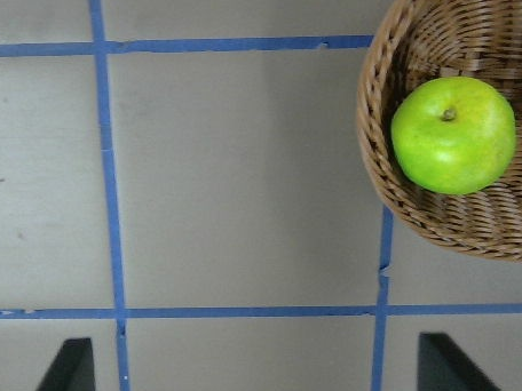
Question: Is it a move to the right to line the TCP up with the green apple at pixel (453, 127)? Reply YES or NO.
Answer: YES

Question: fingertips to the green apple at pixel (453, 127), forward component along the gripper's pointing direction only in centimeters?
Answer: 20.6cm along the approach axis.

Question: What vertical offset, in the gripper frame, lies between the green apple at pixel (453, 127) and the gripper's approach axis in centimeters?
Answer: 5.4cm up in the wrist view.

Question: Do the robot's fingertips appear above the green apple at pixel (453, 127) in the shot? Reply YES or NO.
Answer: NO.

